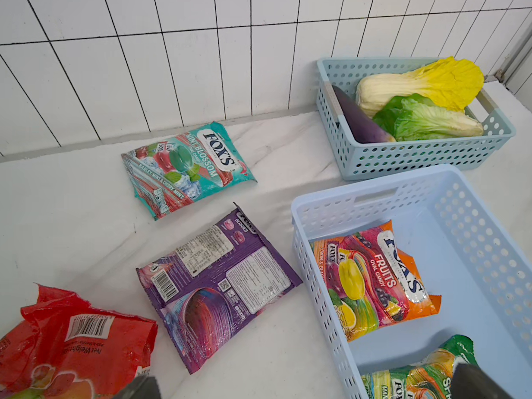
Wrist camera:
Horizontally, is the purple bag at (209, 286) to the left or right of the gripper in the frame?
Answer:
left
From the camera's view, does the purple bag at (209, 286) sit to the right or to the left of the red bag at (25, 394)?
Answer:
right
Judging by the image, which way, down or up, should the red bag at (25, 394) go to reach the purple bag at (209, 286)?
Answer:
up
